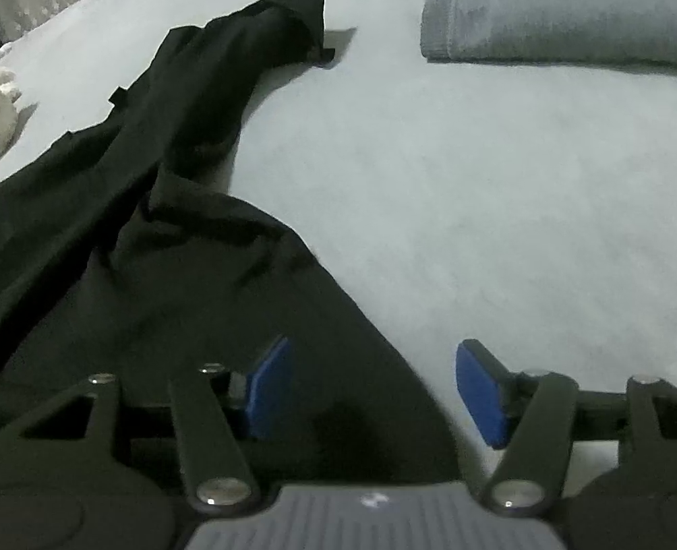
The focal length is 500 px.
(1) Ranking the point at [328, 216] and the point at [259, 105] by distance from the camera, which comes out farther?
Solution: point at [259, 105]
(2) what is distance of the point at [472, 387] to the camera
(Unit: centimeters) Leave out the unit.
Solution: 12.0
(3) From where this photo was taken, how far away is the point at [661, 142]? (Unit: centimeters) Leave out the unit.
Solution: 20.3
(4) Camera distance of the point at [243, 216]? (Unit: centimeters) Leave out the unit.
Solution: 24.2
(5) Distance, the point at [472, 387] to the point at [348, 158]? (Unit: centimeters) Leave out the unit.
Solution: 18.6
